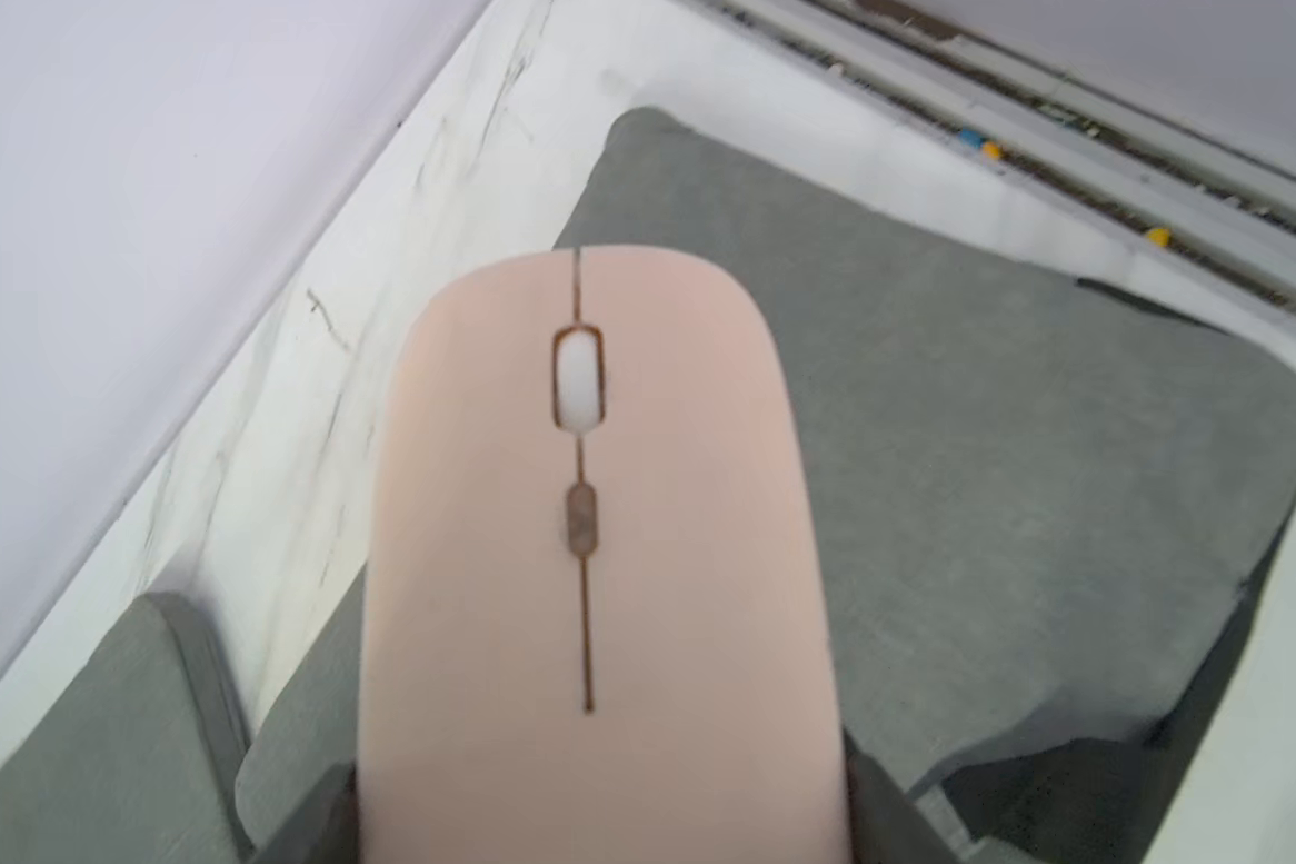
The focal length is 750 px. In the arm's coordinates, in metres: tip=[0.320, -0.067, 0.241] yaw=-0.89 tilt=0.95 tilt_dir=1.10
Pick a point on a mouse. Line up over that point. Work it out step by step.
Mouse: at (596, 646)
Going straight down, the gripper lands at: (599, 809)
Offset right in the picture ≈ 0.009 m
Offset up in the picture ≈ 0.017 m
Picture right, in the arm's axes = (cos(yaw), sin(yaw)) = (cos(-0.89), sin(-0.89)) = (0.629, -0.777)
Picture up, in the arm's axes = (-sin(yaw), cos(yaw)) = (0.777, 0.629)
Move = offset right × picture right + offset up × picture up = 0.009 × (0.629, -0.777) + 0.017 × (0.777, 0.629) = (0.019, 0.004) m
Target = tip + move = (0.320, -0.067) + (0.019, 0.004) = (0.339, -0.063) m
Length of the move = √(0.019² + 0.004²) = 0.019 m
Already lined up (within 0.02 m)? 0.019 < 0.02, so yes
